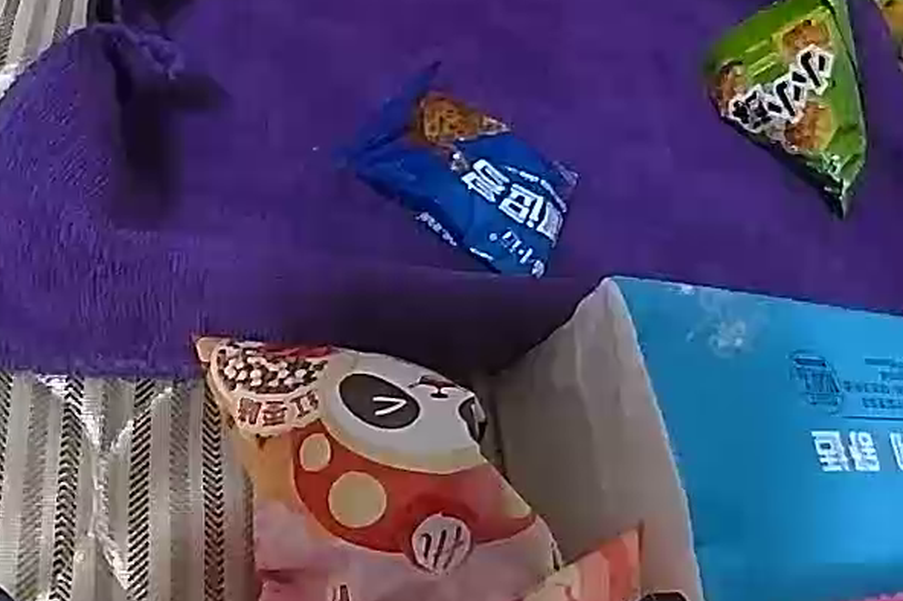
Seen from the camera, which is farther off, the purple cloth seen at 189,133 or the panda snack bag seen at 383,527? the purple cloth
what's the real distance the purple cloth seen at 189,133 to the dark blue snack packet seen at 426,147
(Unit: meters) approximately 0.062 m
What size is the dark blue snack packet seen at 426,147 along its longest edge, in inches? approximately 2.4 in
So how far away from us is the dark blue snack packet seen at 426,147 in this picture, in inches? approximately 9.6 in
